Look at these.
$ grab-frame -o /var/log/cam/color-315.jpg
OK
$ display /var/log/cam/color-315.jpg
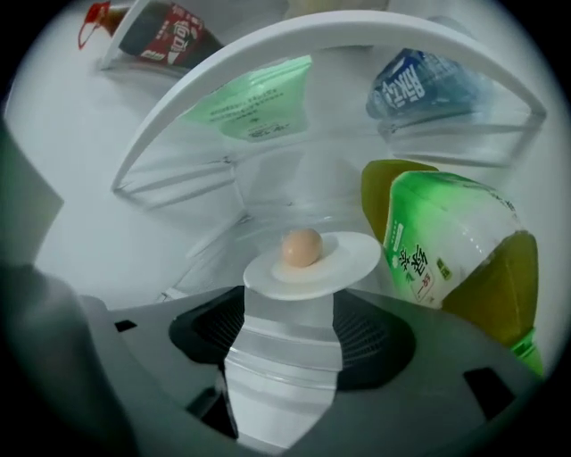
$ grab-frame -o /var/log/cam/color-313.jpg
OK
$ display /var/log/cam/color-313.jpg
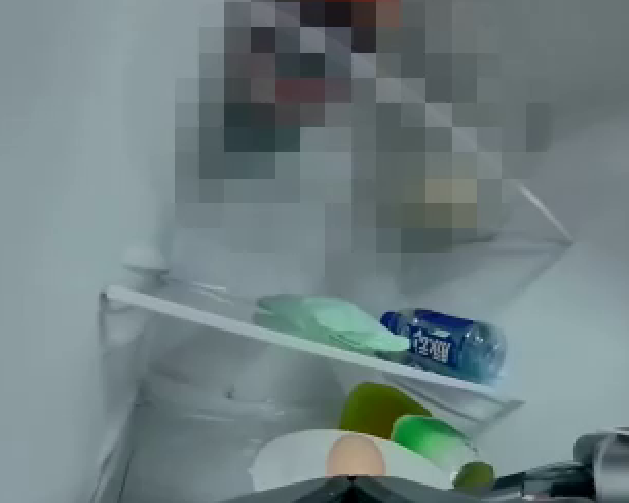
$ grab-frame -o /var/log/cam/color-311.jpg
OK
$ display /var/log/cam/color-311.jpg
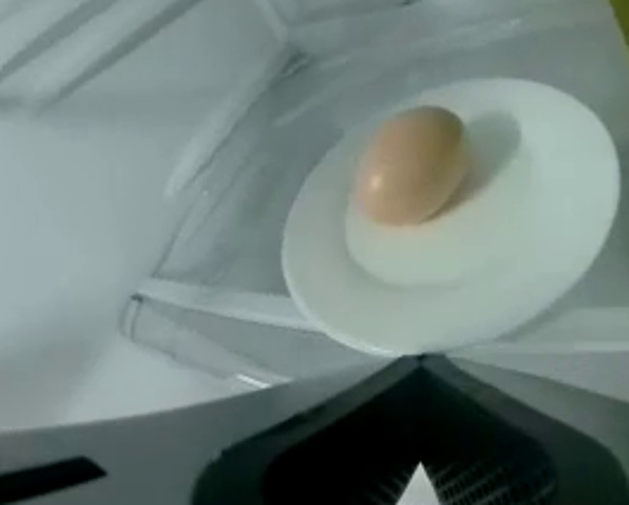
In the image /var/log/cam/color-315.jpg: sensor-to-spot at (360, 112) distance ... 206mm
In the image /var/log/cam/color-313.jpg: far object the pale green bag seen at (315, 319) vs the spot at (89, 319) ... the pale green bag seen at (315, 319)
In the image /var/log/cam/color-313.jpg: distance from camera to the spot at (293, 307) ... 280mm
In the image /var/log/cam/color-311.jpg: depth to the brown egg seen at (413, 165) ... 129mm
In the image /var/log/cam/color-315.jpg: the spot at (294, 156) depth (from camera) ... 286mm
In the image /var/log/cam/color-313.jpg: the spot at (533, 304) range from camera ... 321mm
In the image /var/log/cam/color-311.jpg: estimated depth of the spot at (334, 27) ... 315mm
